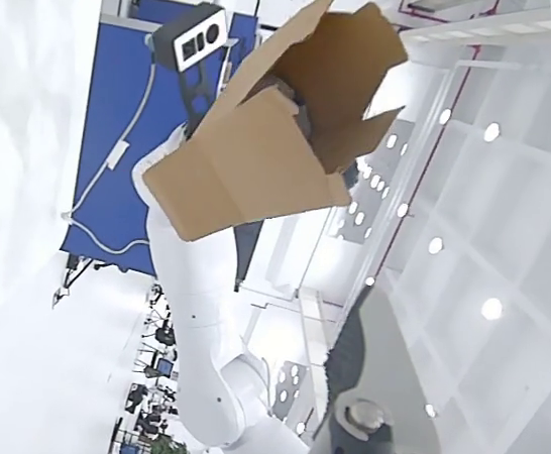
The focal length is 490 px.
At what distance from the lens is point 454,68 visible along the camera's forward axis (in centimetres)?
822.1

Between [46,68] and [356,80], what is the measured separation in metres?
0.320

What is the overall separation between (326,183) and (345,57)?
0.074 meters

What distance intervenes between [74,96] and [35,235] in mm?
177

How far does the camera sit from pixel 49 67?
476mm

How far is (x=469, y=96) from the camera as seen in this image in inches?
323.32

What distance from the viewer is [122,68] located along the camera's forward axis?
112.4 centimetres

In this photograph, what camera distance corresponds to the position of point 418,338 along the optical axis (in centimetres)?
789.1

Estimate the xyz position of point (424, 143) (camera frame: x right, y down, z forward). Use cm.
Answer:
(216.3, -122.8, 832.2)

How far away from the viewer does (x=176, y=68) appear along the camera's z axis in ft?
1.450

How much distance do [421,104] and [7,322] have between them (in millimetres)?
7300

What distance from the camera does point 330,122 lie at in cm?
34.9

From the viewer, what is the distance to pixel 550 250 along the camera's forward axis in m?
6.364

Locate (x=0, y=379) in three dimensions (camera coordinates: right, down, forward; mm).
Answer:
(-1521, 863, 2394)

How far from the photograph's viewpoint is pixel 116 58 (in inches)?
43.94

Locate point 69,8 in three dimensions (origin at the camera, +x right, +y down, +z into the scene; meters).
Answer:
(-0.211, -0.233, 0.490)
